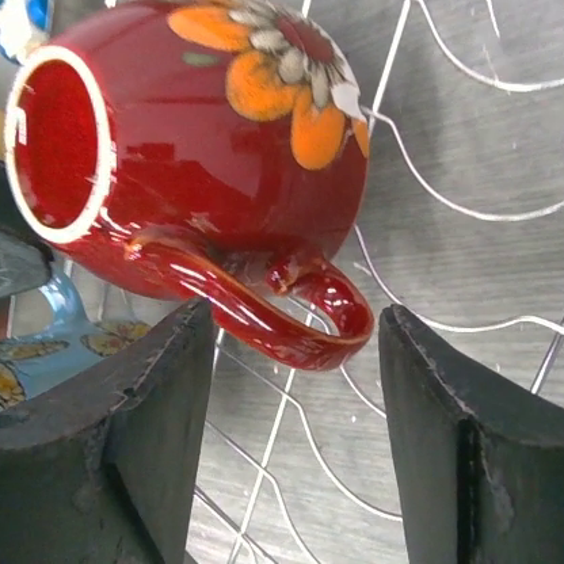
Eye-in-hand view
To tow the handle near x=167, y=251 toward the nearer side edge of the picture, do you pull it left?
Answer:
yes
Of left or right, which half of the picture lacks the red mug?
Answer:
right
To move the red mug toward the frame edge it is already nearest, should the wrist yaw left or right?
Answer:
right
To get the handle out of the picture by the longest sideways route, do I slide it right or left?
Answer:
right
